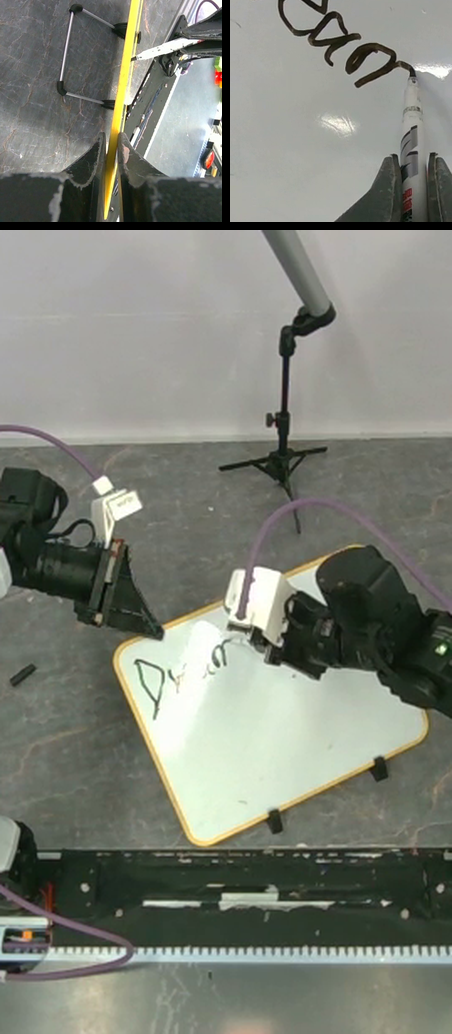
Query: How far into the scene is the whiteboard near (256, 165), counting from the camera in cm? Just the number.
Result: 24.4
Query: Hey, which is nearer the camera, the white marker near (411, 124) or point (346, 36)?
Result: white marker near (411, 124)
Query: depth of point (242, 79) relative to point (362, 217), how much more
Give it in cm. Just the number.
Result: 14.2
Query: Depth to point (383, 92), please. Give it in cm. Just the number.
Result: 19.7
Query: Camera-to-point (335, 9) range in cm? Just the number.
Result: 19.4
Query: How far is the whiteboard near (256, 165) located from the white marker near (411, 124) in cm? Just the number.
Result: 12.1
Query: Depth reading at point (374, 168) in cm? Just the number.
Result: 21.3
Query: How far would I have to move to get from point (383, 92) to point (374, 168) in a straight line in cm? Just the number.
Result: 4.3
